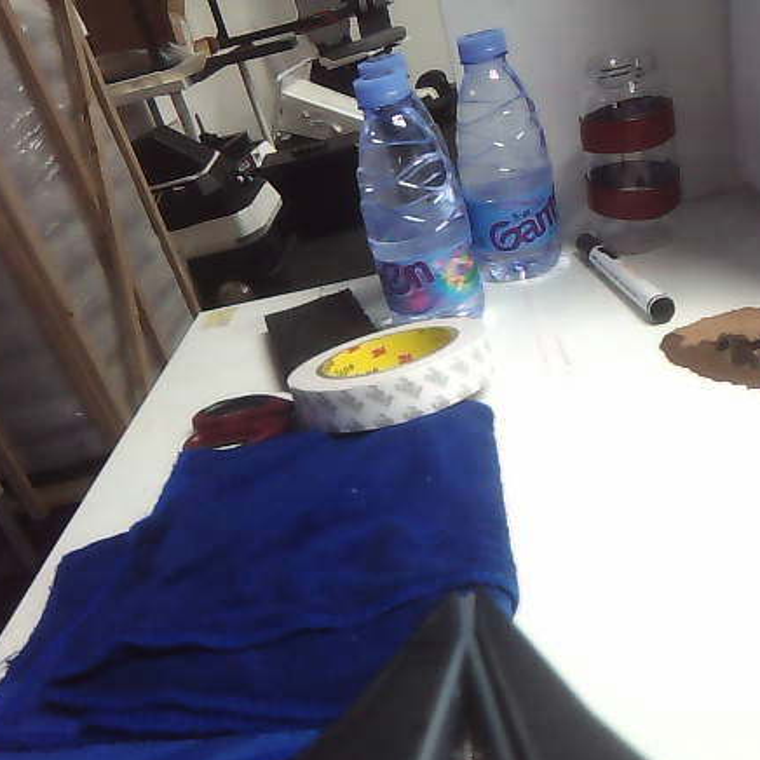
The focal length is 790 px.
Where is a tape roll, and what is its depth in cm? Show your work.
Location: (389, 373)
Endpoints: (297, 408), (489, 344)
Apparent size = sqrt((489 - 297)^2 + (408 - 344)^2) = 202 px
True size ≈ 11.3 cm
Depth = focal length * true size / apparent size = 790 * 11.3 / 202 = 44.2 cm
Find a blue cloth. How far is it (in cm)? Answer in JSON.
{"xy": [276, 593], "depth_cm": 32.9}
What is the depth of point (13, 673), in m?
0.332
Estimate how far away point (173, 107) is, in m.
3.230
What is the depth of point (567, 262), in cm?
58.2
